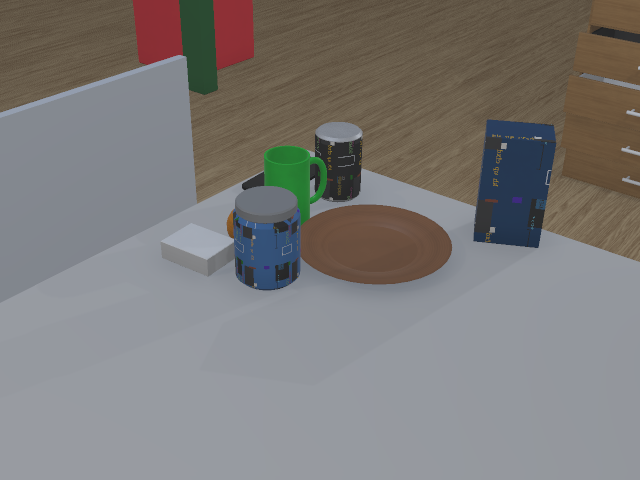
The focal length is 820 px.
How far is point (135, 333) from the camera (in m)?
1.003
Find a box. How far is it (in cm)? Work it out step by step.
Pixel: (198, 249)
Endpoints: (167, 237), (230, 261)
Size in the image = sqrt((230 - 167)^2 + (261 - 237)^2) = 67 px
Real size: about 9.5 cm
Depth = focal length * real size / size in the image = 820 * 9.5 / 67 = 116.3 cm
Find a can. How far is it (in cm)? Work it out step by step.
Pixel: (339, 160)
Endpoints: (339, 122), (339, 201)
Size in the image = 201 - 122 = 79 px
Real size: about 12.4 cm
Depth = focal length * real size / size in the image = 820 * 12.4 / 79 = 128.7 cm
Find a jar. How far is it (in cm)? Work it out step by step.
Pixel: (266, 237)
Endpoints: (266, 186), (266, 289)
Size in the image = 289 - 186 = 103 px
Real size: about 13.6 cm
Depth = focal length * real size / size in the image = 820 * 13.6 / 103 = 108.3 cm
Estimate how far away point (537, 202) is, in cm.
115.4
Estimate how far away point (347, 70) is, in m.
3.876
